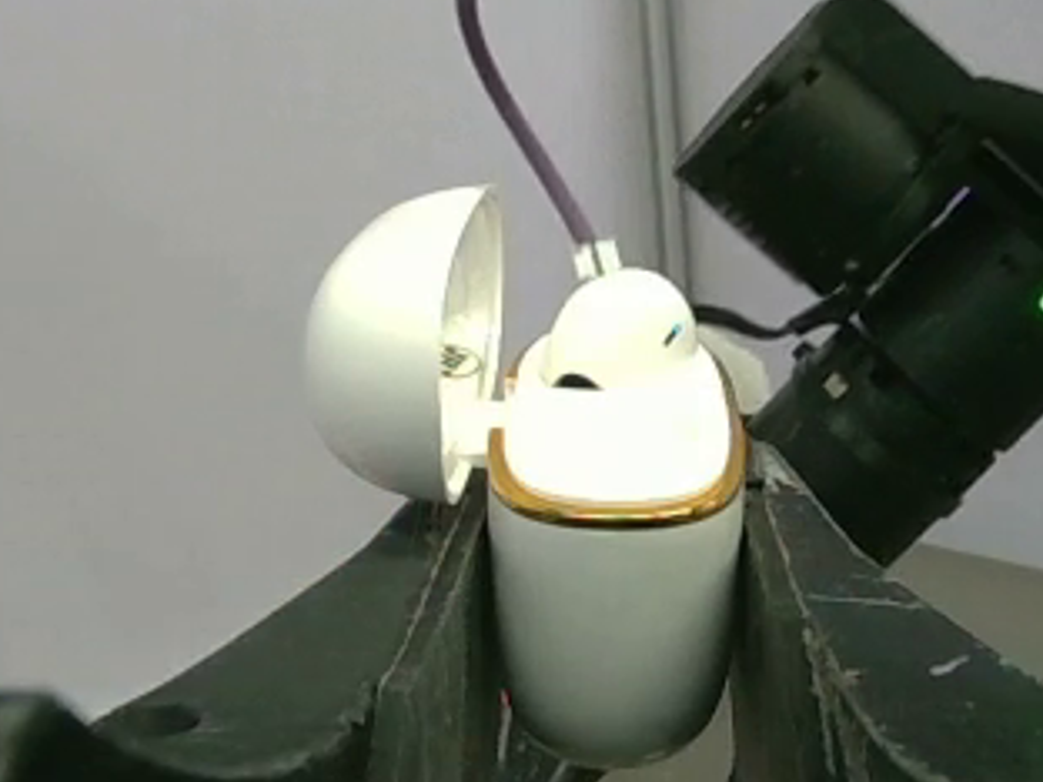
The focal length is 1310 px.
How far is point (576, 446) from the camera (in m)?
0.111
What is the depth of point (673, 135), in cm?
105.3
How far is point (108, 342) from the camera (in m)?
0.740
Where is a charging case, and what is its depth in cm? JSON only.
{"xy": [616, 489], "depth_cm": 10.6}
